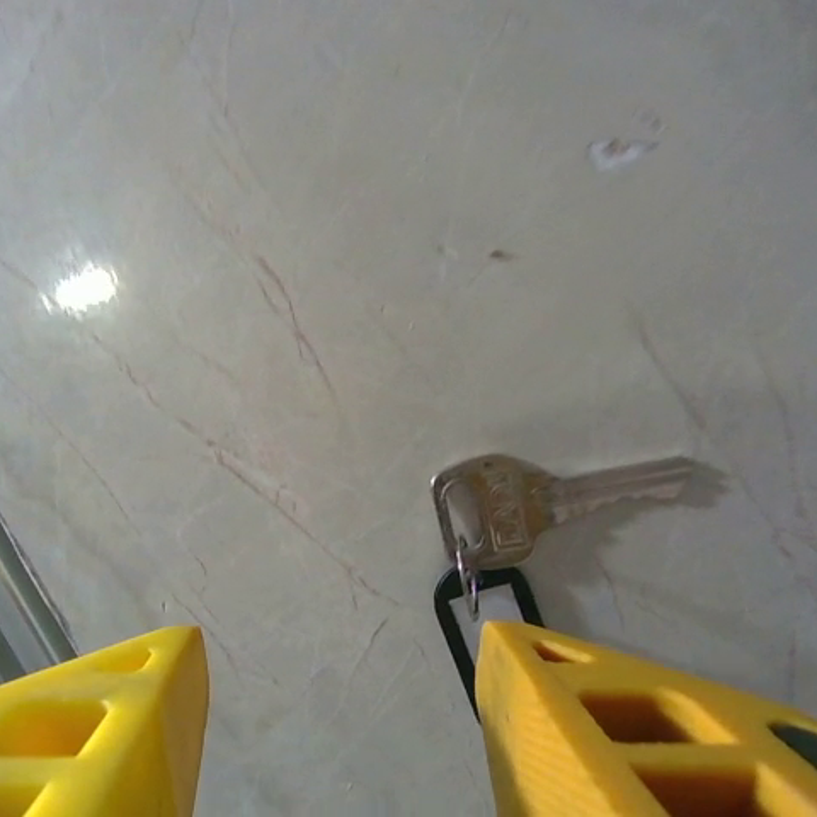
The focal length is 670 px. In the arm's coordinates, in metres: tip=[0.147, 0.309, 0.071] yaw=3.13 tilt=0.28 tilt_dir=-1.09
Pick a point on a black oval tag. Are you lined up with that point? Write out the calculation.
Black oval tag: at (446, 610)
Where the gripper would land: (373, 511)
Error right in the picture ~ 0.017 m
Error up in the picture ~ -0.023 m
Picture right, in the arm's axes = (cos(yaw), sin(yaw)) = (cos(3.13), sin(3.13)) = (-1.000, 0.012)
Picture up, in the arm's axes = (-sin(yaw), cos(yaw)) = (-0.012, -1.000)
Move = error right * picture right + error up * picture up = 0.017 * (-1.000, 0.012) + (-0.023) * (-0.012, -1.000) = (-0.017, 0.023) m
Target = tip + move = (0.147, 0.309) + (-0.017, 0.023) = (0.130, 0.332) m
Distance to move = sqrt((-0.017)**2 + 0.023**2) = 0.029 m
Lined up (within 0.02 m)? 0.029 >= 0.02, so no
